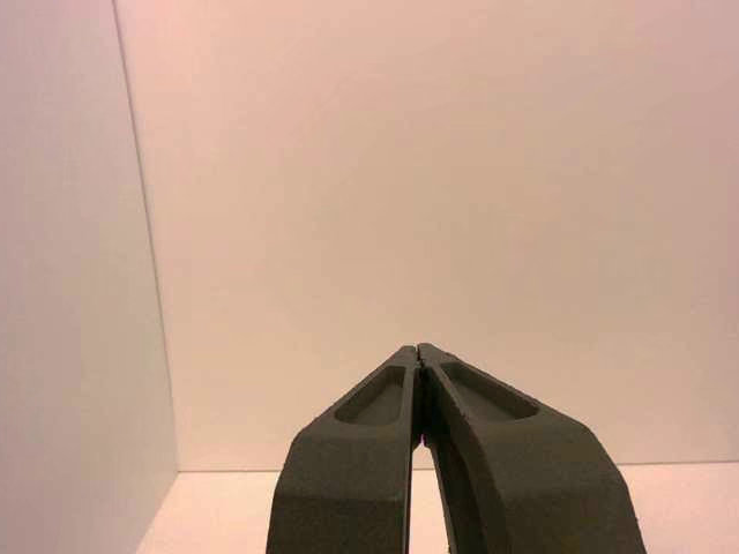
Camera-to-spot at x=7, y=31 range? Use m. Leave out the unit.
0.410
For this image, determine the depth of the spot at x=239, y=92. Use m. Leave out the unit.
0.569
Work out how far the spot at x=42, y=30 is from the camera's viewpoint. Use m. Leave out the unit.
0.449
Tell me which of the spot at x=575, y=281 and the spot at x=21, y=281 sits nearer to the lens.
spot at x=21, y=281
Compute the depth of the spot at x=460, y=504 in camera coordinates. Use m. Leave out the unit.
0.104
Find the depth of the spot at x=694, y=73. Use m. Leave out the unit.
0.536
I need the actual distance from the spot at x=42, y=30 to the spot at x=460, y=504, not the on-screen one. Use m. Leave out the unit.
0.534
